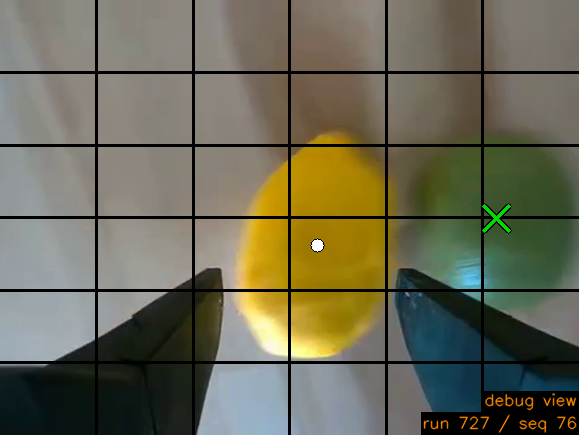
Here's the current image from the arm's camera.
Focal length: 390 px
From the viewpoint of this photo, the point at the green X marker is 4.2 inches away.
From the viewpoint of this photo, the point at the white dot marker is 4.2 inches away.
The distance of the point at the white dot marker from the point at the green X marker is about 1.9 inches.
